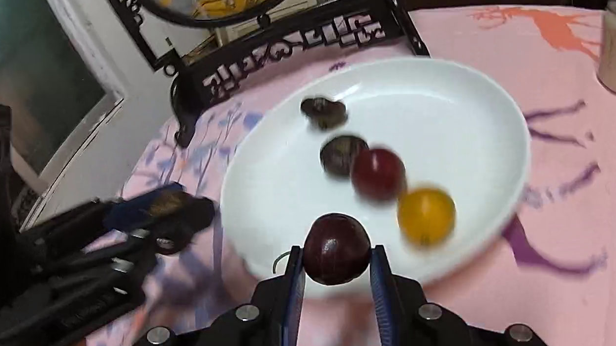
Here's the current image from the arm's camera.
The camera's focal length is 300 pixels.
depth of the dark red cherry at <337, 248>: 4 in
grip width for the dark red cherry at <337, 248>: 1 in
